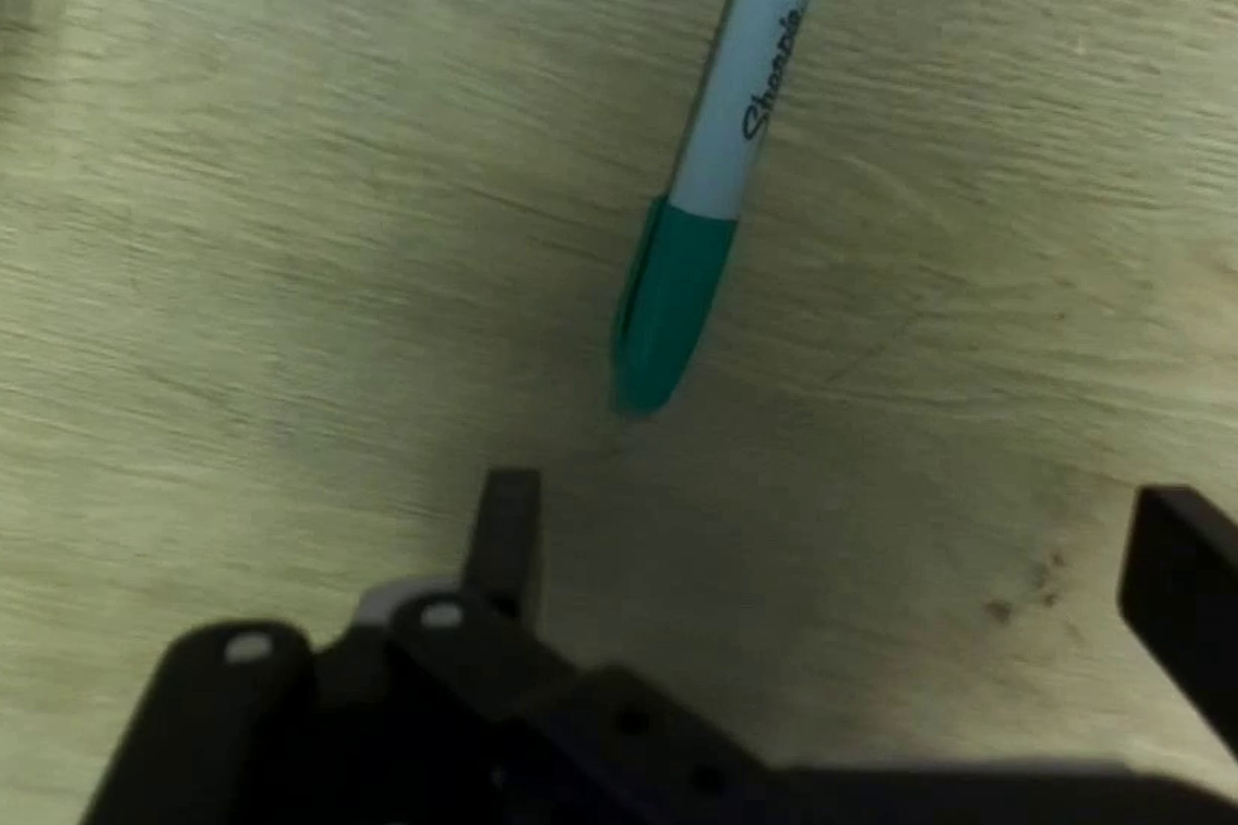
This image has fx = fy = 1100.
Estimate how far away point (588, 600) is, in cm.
32.5
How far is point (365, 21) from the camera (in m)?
0.256
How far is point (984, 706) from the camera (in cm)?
34.5
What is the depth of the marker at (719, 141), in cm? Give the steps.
Actual span ≈ 1.8 cm
Edge pixels: (683, 130), (757, 154)
Span in pixels = √((757 − 683)² + (154 − 130)²) = 78 px
Depth = focal length × actual span / span in pixels = 1100 × 1.8 / 78 = 25.4 cm
